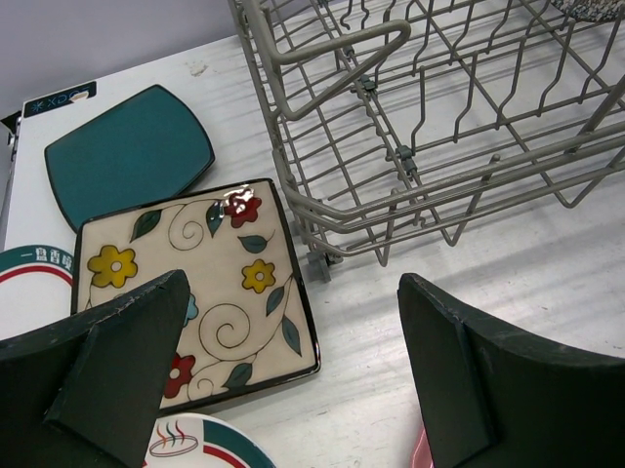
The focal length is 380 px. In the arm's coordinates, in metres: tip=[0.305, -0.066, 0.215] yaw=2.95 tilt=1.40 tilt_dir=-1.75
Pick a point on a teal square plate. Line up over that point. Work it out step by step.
Teal square plate: at (122, 150)
Going straight down, the gripper lands at: (329, 374)
Offset right in the image ≈ -0.239 m
Offset up in the image ≈ 0.256 m
Image right, in the arm's axes = (cos(yaw), sin(yaw)) = (cos(2.95), sin(2.95)) = (-0.982, 0.190)
Image up, in the arm's axes = (-sin(yaw), cos(yaw)) = (-0.190, -0.982)
Move = offset right × image right + offset up × image up = -0.239 × (-0.982, 0.190) + 0.256 × (-0.190, -0.982) = (0.186, -0.297) m
Target = tip + move = (0.305, -0.066) + (0.186, -0.297) = (0.491, -0.363) m
Distance to move = √(0.186² + (-0.297)²) = 0.350 m
Lined up already (within 0.02 m)? 0.350 ≥ 0.02, so no
